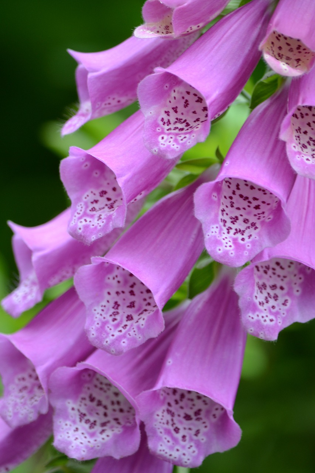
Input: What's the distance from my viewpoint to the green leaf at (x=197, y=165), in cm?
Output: 22.8 cm or so.
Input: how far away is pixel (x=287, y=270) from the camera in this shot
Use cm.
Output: It's about 20.7 cm away.
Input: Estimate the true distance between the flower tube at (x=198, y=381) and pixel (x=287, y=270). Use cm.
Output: About 3.2 cm apart.
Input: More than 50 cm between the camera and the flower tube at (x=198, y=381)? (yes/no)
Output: no
